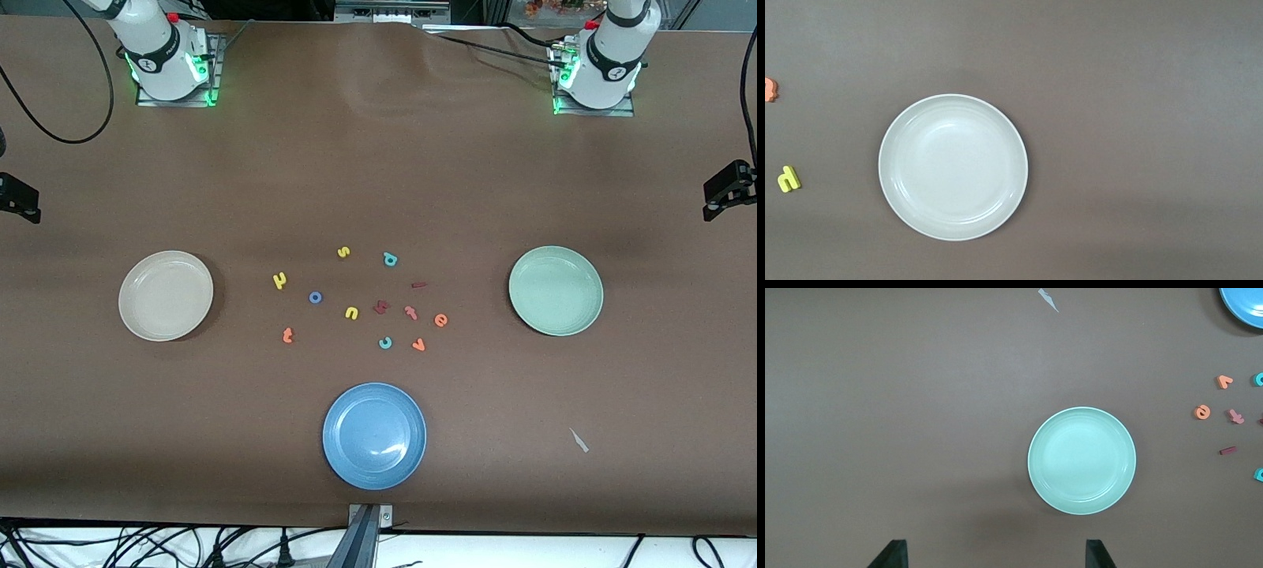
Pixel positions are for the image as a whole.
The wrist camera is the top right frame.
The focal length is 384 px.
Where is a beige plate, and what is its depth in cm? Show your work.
Position in the image: (953, 167)
Edges: (878, 167), (1028, 167)
Size in the image = 1028 - 878 = 150 px
True size: about 20.1 cm
Depth = focal length * true size / size in the image = 384 * 20.1 / 150 = 51.5 cm
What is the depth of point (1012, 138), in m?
0.513
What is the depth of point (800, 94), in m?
0.512
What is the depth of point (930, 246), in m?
0.553
